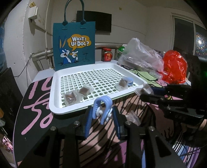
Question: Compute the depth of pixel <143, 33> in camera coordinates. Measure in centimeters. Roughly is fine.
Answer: Around 174 centimeters.

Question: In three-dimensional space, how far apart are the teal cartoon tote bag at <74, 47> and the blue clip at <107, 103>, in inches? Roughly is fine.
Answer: Around 17 inches.

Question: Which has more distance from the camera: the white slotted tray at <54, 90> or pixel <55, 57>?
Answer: Farther: pixel <55, 57>

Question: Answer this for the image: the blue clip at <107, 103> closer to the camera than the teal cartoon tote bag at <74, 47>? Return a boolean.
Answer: true

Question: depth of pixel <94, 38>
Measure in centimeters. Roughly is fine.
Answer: Maybe 42 centimeters.

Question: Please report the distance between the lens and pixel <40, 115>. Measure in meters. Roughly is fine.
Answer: I'd say 0.16 meters.

